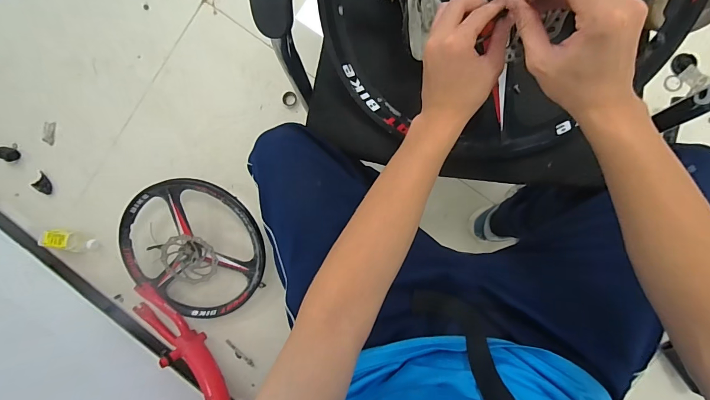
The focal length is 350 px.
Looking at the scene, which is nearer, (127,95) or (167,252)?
(167,252)

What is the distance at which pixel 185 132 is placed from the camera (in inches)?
42.31

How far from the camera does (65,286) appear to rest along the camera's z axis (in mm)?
1007

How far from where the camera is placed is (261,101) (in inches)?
40.00

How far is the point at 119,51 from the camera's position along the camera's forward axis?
3.534ft

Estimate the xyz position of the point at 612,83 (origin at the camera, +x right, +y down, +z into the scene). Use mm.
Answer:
(206, -93, 276)

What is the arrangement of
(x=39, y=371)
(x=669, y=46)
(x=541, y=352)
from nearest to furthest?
(x=669, y=46), (x=541, y=352), (x=39, y=371)

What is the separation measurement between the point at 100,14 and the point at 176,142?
1.473ft

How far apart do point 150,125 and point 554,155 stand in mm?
1117

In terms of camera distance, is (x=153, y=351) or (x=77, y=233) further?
(x=77, y=233)

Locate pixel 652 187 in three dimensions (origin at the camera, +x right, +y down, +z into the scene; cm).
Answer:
(24.2, -1.0, 28.2)

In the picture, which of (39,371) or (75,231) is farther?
(75,231)

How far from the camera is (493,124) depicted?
18.78 inches

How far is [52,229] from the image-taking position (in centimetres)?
107.7

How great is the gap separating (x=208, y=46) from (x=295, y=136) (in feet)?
2.412

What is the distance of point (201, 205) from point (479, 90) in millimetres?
933

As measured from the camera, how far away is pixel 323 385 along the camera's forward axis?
10.52 inches

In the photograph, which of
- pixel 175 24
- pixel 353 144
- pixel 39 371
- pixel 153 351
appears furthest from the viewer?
pixel 175 24

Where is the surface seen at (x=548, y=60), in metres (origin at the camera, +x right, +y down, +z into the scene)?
(0.163, -0.117, 0.291)

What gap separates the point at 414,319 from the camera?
482 mm

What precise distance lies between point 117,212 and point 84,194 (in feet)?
0.496

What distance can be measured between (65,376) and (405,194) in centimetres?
91.9

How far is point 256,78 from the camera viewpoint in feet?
3.315
